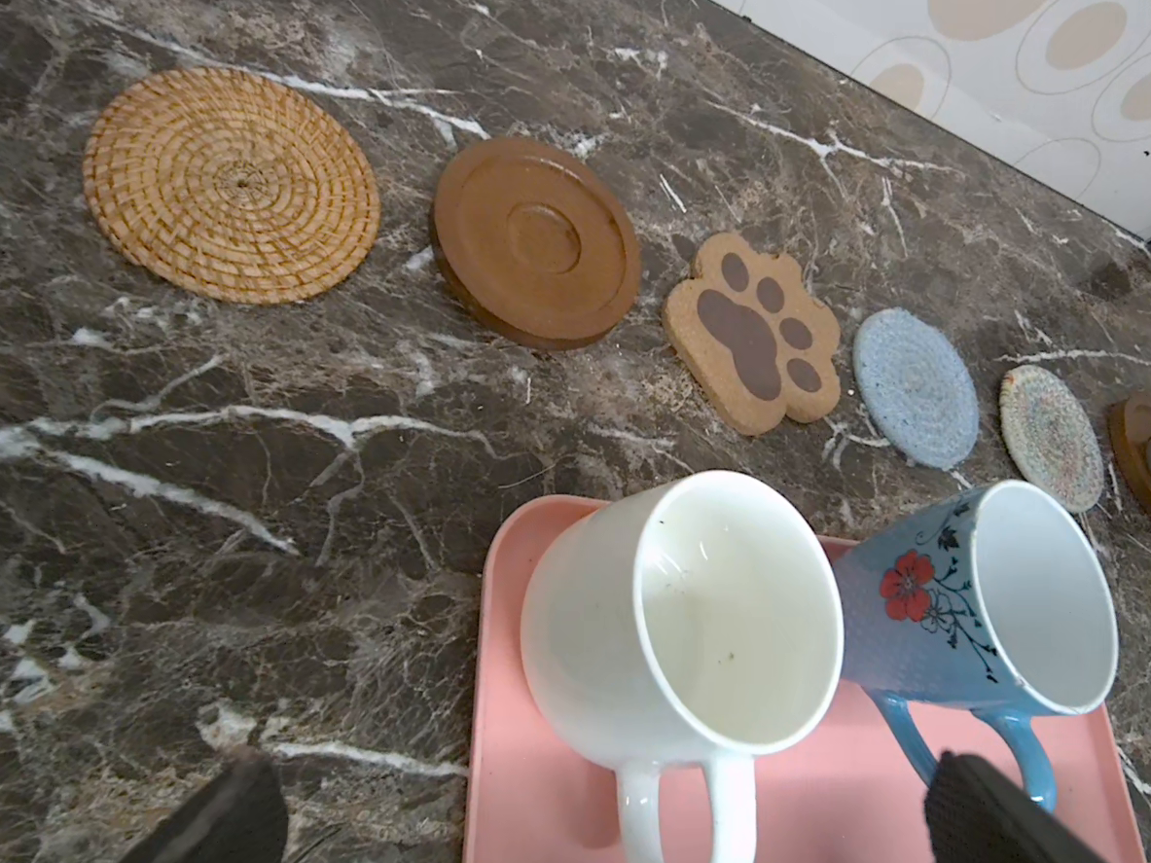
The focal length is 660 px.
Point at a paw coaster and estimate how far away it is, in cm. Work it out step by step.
Location: (754, 335)
Edges: (698, 249), (813, 420)
Span in pixels = √((813 - 698)² + (420 - 249)²) = 206 px
True span ≈ 11.2 cm
Distance = focal length · true span / span in pixels = 660 · 11.2 / 206 = 35.9 cm
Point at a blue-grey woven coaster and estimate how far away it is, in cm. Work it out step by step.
Location: (910, 367)
Edges: (873, 316), (960, 462)
Span in pixels = √((960 - 873)² + (462 - 316)²) = 170 px
True span ≈ 10.4 cm
Distance = focal length · true span / span in pixels = 660 · 10.4 / 170 = 40.4 cm
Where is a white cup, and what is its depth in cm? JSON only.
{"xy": [683, 606], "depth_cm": 29.1}
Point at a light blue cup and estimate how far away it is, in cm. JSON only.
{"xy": [975, 590], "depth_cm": 23.1}
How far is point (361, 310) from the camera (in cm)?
27.9
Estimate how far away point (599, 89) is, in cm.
39.9
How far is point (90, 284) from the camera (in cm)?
23.6
